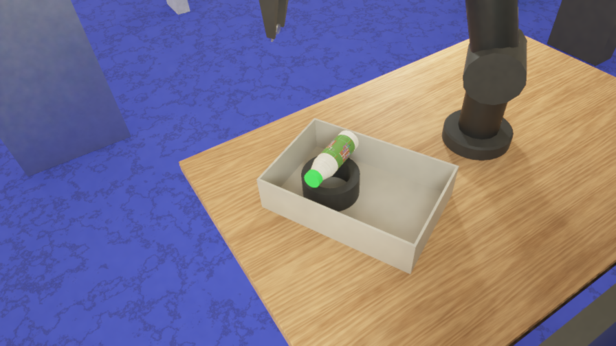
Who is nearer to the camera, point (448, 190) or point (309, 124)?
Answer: point (448, 190)
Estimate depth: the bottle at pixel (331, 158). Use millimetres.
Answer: approximately 790mm
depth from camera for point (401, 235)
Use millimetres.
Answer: approximately 776mm
